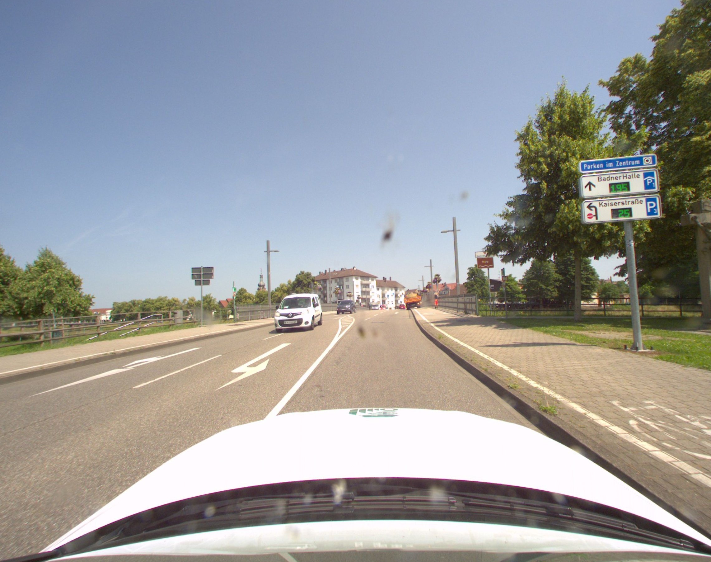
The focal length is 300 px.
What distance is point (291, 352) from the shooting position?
26.8 feet

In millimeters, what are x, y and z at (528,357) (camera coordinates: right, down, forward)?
(3519, 1533, 5926)

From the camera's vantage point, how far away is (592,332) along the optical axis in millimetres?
8486

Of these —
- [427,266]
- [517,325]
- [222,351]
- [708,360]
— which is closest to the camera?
[708,360]

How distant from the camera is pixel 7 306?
102ft

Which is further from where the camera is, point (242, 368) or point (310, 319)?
point (310, 319)

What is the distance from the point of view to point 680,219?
30.2 feet

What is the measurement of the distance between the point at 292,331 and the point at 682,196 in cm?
1518

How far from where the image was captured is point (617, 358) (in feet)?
17.2

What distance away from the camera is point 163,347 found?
11367 mm

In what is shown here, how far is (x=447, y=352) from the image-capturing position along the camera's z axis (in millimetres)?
7667

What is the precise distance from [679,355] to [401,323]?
38.3ft

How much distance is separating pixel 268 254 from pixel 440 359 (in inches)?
934

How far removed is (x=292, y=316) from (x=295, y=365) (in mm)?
7745

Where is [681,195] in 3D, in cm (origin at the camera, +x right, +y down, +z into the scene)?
(1079, -279, 959)

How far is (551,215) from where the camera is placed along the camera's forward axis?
1128 cm

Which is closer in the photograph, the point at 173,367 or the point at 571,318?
the point at 173,367

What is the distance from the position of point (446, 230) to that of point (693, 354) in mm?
17940

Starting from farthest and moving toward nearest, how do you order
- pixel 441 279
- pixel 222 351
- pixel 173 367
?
1. pixel 441 279
2. pixel 222 351
3. pixel 173 367

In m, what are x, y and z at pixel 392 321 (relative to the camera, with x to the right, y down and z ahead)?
(2.26, 2.38, 17.82)

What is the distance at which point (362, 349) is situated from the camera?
8.28 meters

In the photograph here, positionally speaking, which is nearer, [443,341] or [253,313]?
[443,341]

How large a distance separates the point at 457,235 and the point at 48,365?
21.6 m
